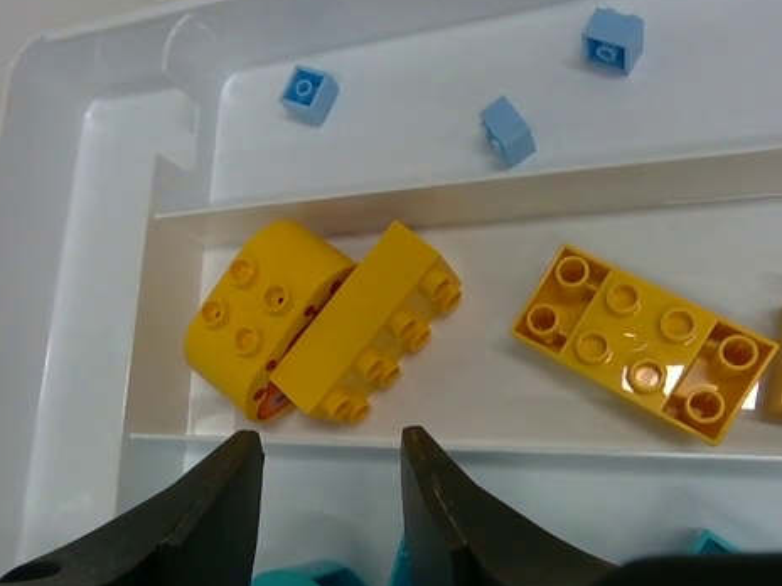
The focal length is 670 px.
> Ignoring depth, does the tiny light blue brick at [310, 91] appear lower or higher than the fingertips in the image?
In the image, the tiny light blue brick at [310, 91] appears higher than the fingertips.
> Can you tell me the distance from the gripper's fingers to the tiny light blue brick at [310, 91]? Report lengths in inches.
Close to 6.2 inches.
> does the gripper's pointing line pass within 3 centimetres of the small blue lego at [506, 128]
Nope.
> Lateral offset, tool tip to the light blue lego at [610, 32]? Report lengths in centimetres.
Estimate: 8.6 centimetres to the right.
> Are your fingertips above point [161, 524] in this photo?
Yep.
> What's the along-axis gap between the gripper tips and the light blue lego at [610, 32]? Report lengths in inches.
5.1 inches forward.
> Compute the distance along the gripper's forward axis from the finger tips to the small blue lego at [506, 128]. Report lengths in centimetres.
11.2 centimetres along the approach axis.
